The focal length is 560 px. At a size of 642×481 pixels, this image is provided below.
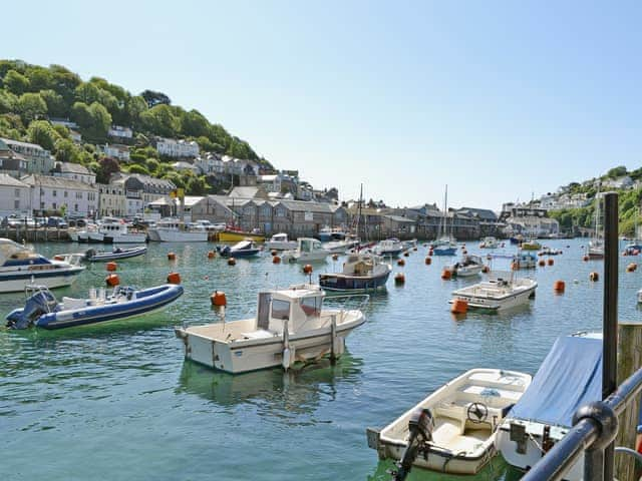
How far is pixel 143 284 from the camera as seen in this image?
44.8 m

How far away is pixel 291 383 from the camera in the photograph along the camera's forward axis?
19016 millimetres

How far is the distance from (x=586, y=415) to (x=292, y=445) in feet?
42.7

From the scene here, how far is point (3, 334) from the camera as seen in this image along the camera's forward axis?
2533 cm

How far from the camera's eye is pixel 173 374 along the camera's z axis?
20062 mm

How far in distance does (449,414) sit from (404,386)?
496 centimetres

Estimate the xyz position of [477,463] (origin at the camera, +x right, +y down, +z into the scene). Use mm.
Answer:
(3290, 4678, 11688)

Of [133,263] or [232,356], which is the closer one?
[232,356]

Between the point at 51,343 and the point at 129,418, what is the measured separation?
403 inches

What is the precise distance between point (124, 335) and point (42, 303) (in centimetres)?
412

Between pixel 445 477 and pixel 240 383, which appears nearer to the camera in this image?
pixel 445 477

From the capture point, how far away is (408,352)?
78.9 ft

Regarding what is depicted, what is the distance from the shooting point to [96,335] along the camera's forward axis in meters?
25.4

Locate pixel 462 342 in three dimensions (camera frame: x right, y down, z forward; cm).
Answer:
(679, 487, 2667)

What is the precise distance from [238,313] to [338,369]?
13.0 m

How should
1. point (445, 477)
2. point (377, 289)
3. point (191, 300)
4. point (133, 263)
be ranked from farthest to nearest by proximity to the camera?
1. point (133, 263)
2. point (377, 289)
3. point (191, 300)
4. point (445, 477)

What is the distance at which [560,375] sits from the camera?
41.8 ft

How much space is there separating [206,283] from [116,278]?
718cm

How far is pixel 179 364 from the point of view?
70.0 ft

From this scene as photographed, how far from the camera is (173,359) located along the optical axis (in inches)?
869

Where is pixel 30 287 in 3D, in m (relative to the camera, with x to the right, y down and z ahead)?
(-14.08, 2.26, 27.03)

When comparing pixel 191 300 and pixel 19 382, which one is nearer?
pixel 19 382

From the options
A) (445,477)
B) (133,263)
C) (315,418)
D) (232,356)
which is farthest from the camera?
(133,263)
